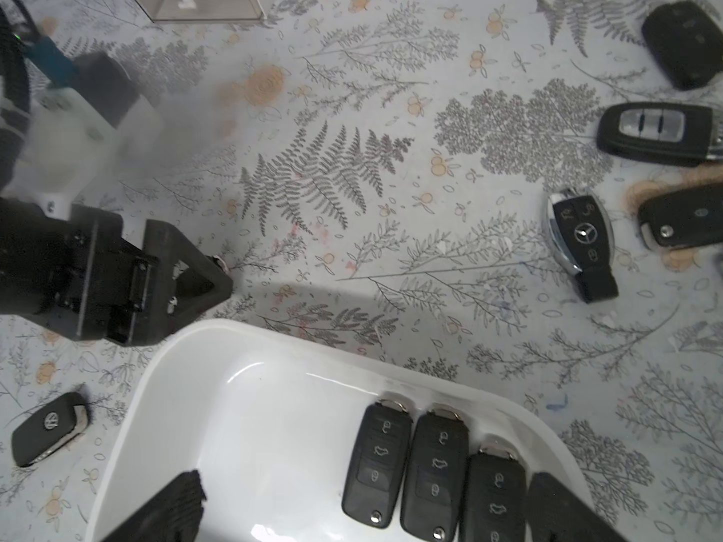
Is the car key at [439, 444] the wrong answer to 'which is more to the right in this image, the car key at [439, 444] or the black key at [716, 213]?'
yes

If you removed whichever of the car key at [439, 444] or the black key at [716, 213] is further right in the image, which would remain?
the car key

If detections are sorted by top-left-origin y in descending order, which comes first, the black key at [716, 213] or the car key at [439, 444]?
the car key

